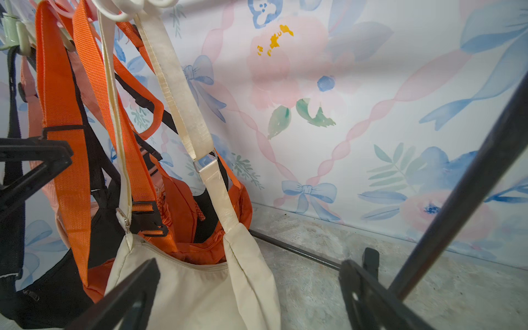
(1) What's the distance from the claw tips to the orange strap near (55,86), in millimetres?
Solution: 312 mm from the fingertips.
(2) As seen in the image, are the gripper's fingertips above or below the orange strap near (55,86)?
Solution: The gripper's fingertips appear below the orange strap near (55,86) in the image.
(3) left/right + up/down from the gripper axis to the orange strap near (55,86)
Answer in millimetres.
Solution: Move 246 mm to the left and 68 mm up.
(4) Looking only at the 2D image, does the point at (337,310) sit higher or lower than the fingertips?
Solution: The point at (337,310) is lower in the 2D image.
